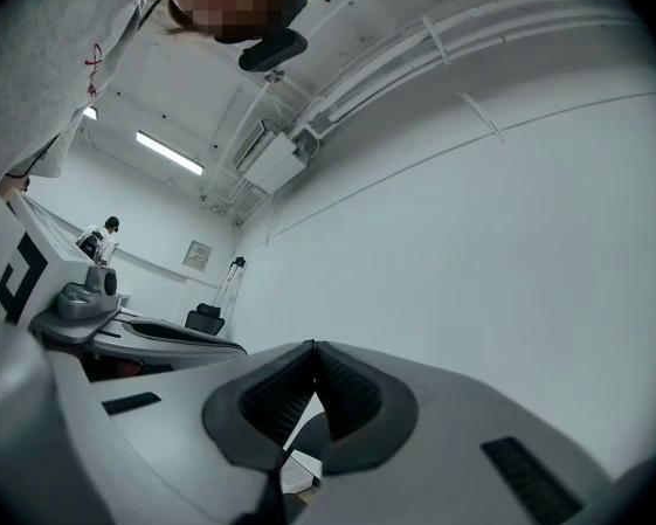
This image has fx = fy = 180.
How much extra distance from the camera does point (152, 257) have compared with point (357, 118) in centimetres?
69.6
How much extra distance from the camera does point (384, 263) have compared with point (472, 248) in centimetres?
33.8
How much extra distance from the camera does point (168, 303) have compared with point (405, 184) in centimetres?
161.0
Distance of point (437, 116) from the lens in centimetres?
105.4
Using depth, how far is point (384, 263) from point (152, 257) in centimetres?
407.8
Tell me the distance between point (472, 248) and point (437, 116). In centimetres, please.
117.1
